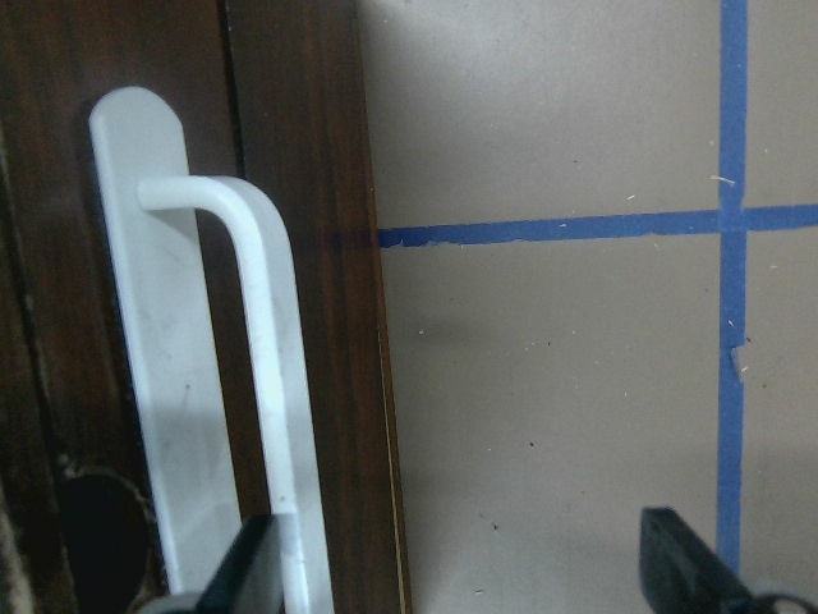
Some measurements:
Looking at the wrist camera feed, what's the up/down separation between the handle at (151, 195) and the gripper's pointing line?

Up 3 in

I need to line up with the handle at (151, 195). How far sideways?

Left 3 in

